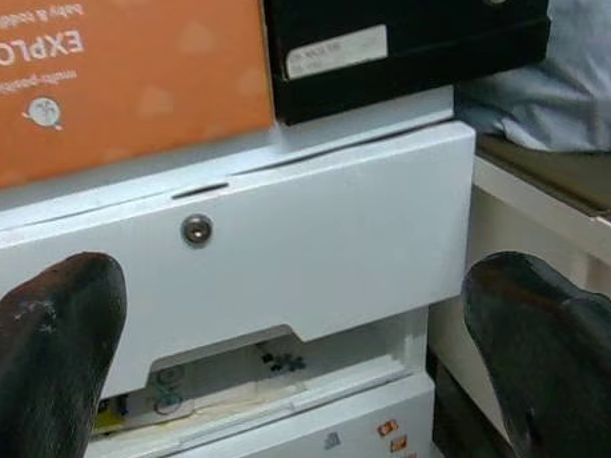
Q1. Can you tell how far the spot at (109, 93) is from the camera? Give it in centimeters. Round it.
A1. 30

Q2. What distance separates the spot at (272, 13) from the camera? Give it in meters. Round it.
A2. 0.31

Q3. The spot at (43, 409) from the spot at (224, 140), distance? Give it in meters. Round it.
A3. 0.30

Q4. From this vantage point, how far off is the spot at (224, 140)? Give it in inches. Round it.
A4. 14

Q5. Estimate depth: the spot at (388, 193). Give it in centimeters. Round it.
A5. 39

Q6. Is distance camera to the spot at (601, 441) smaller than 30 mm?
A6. no

